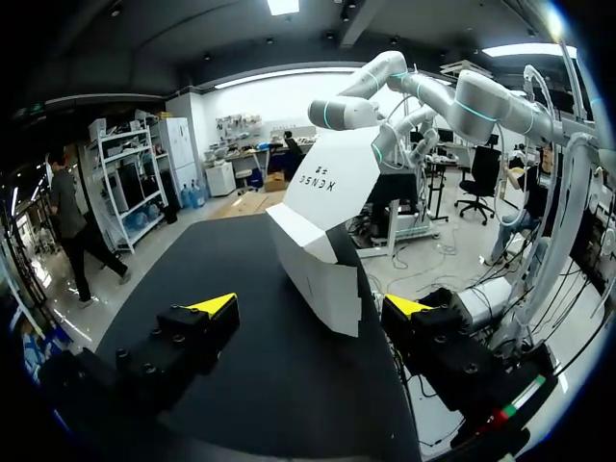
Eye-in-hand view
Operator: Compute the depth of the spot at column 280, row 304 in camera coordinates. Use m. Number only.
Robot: 0.402
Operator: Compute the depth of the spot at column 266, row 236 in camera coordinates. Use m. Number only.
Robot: 0.672
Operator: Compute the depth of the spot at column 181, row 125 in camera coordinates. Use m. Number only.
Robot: 3.407
